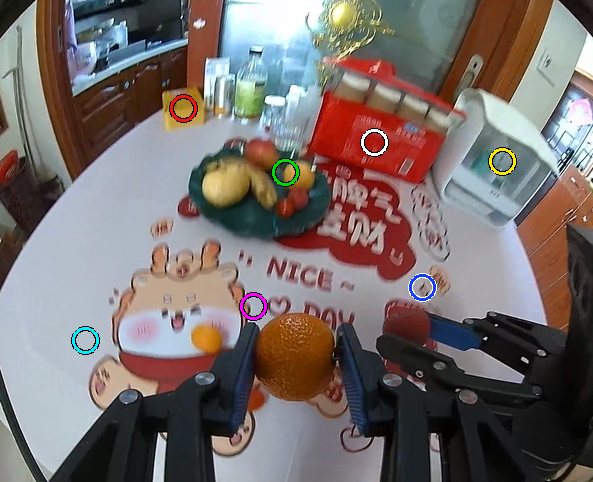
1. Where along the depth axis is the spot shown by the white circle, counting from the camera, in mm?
~505 mm
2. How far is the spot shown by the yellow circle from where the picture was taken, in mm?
~446 mm
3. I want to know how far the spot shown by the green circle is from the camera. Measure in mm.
~429 mm
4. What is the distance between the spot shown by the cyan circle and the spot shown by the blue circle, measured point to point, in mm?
~511 mm
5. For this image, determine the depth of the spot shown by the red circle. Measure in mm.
~530 mm
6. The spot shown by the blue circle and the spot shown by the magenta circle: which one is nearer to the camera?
the spot shown by the magenta circle
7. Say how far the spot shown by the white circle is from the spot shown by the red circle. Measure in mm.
~450 mm
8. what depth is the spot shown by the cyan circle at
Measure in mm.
~232 mm
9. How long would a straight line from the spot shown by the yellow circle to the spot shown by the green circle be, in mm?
~507 mm
